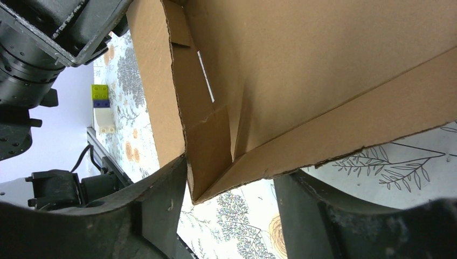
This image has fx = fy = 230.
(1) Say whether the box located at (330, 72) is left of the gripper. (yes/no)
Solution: No
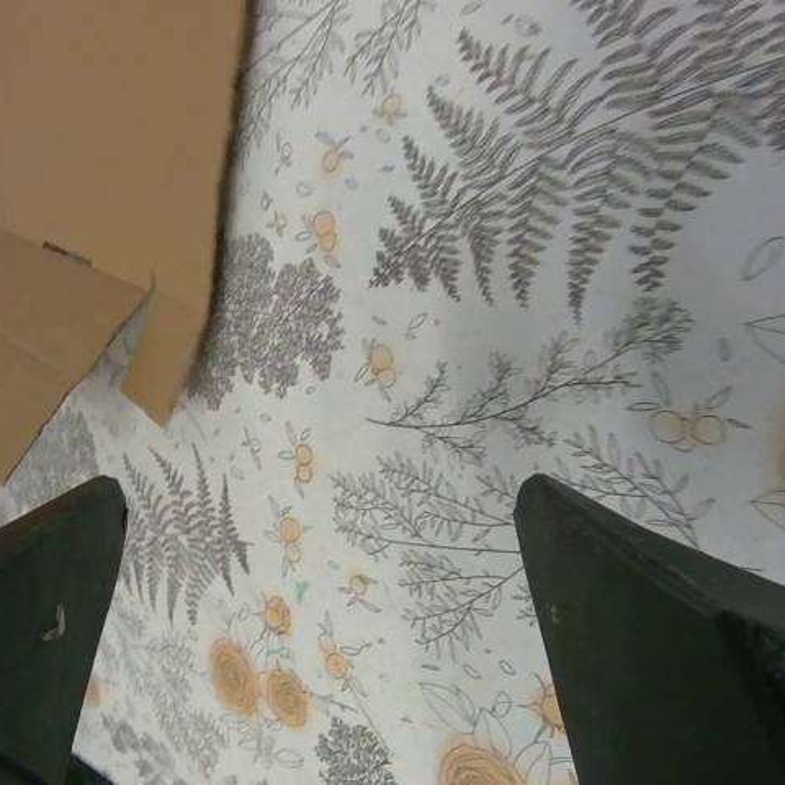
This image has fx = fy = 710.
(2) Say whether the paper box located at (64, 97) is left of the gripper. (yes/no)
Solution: Yes
